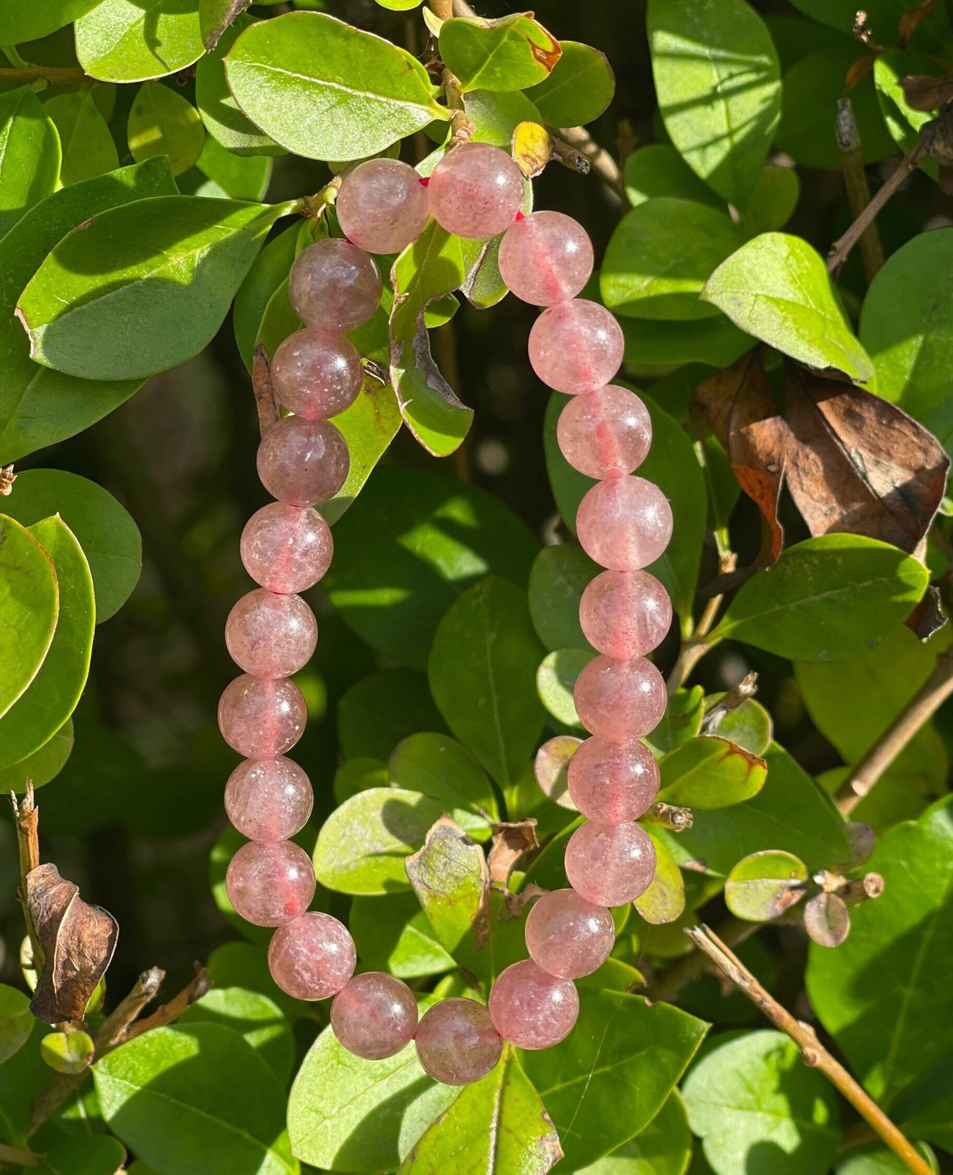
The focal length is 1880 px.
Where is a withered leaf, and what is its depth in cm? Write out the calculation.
Location: (67, 945)
Edges: (54, 865), (73, 1019)
Span in the image = sqrt((73 - 54)^2 + (1019 - 865)^2) = 155 px
Actual span: about 1.3 cm
Distance from the camera = focal length * actual span / span in the image = 1880 * 1.3 / 155 = 15.8 cm
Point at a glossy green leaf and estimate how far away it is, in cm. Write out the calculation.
Location: (141, 285)
Edges: (33, 344), (289, 206)
Span in the image = sqrt((289 - 33)^2 + (344 - 206)^2) = 291 px
Actual span: about 2.5 cm
Distance from the camera = focal length * actual span / span in the image = 1880 * 2.5 / 291 = 16.2 cm
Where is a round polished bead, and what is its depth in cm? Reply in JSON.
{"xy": [624, 523], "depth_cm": 16.4}
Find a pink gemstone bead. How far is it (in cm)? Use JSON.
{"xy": [475, 190], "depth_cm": 15.2}
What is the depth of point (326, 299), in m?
0.157
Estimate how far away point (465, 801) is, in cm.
18.7
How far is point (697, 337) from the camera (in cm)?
18.7
